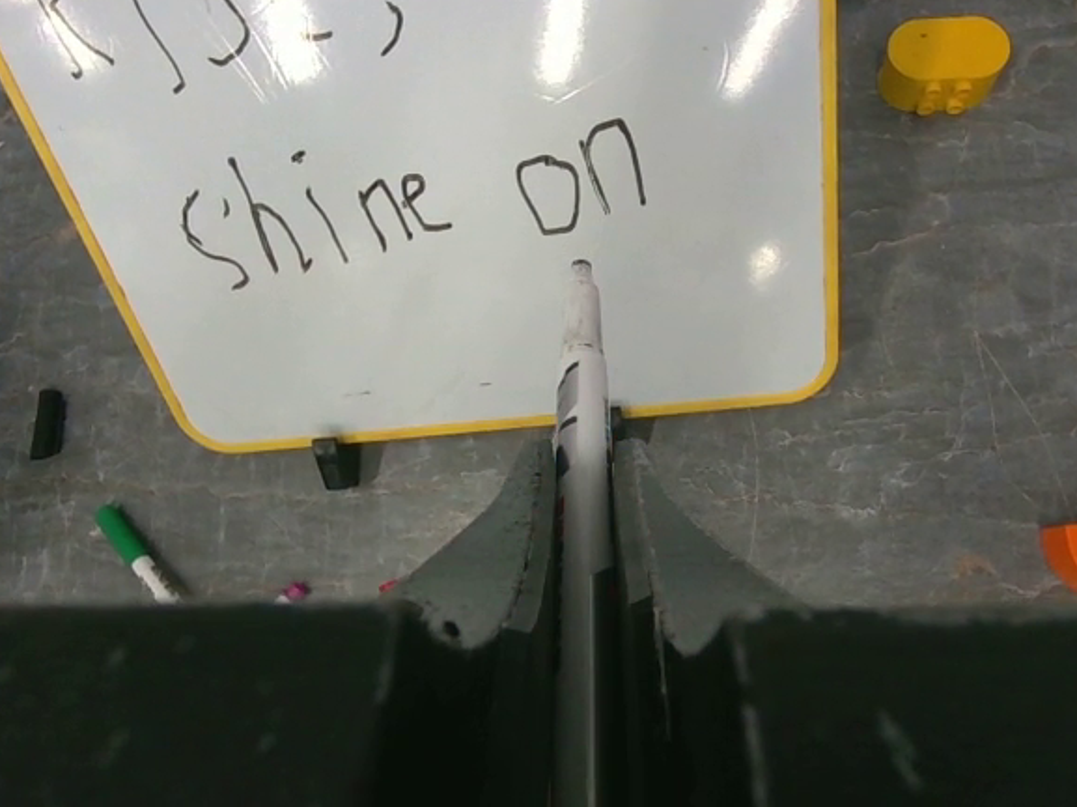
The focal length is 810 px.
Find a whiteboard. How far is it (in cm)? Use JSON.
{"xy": [368, 113], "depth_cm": 34.2}
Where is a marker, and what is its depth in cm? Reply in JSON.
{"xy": [116, 527], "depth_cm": 45.3}
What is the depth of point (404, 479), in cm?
44.7
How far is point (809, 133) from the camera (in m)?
0.33
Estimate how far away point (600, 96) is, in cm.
33.1
